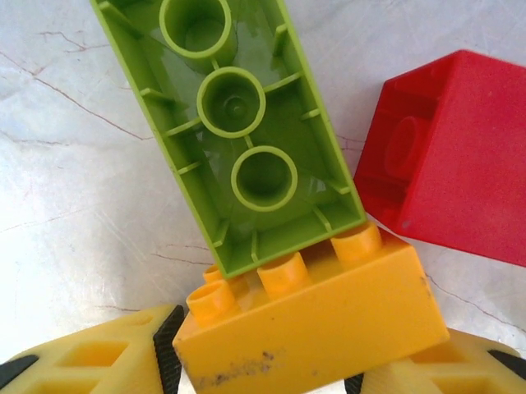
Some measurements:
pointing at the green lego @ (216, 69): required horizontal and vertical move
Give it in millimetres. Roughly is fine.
9 millimeters left / 67 millimeters up
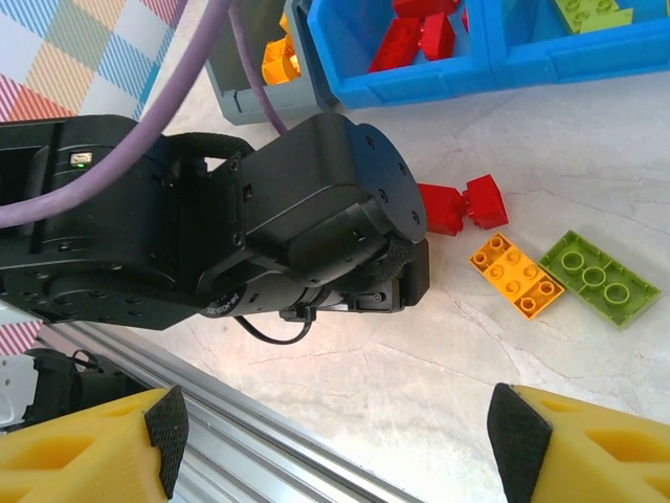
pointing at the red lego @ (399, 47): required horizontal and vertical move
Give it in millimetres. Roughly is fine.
67 millimeters right / 76 millimeters up
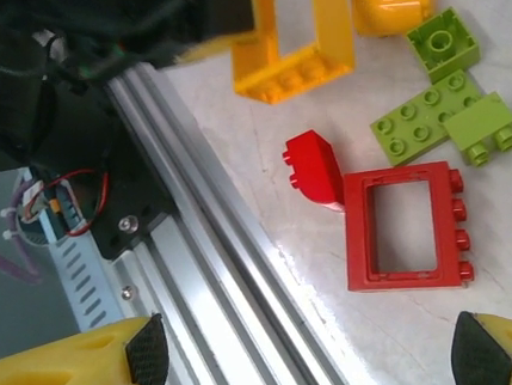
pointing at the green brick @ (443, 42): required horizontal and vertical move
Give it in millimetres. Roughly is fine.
82 millimeters right / 14 millimeters up
